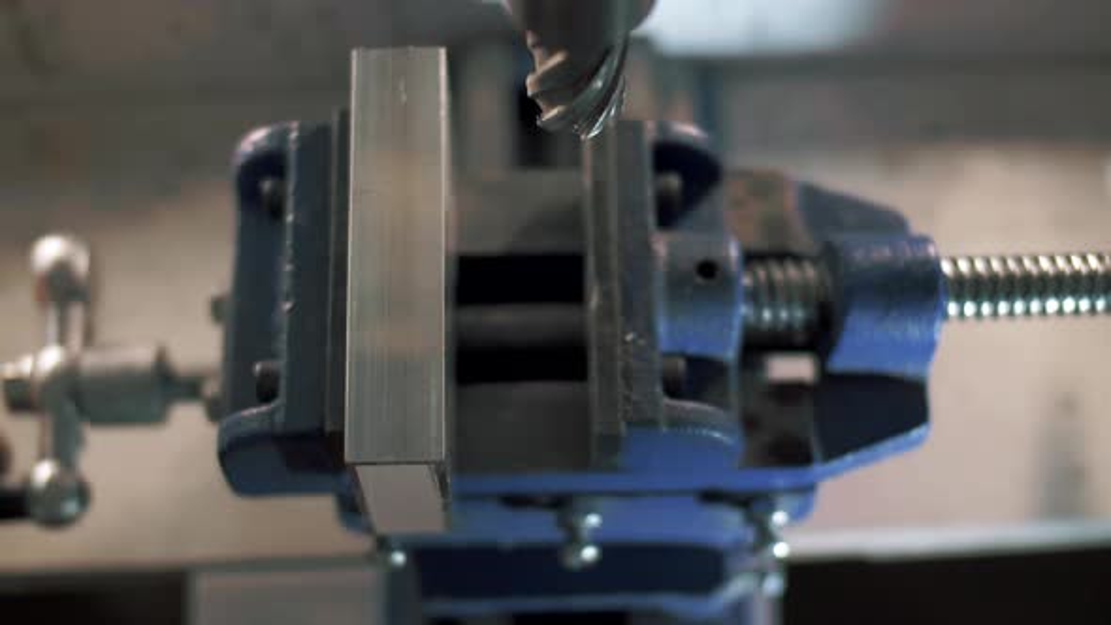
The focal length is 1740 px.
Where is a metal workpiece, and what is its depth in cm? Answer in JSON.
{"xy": [400, 283], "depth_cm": 43.0}
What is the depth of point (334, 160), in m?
0.479
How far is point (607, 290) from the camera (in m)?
0.474
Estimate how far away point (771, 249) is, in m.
0.523
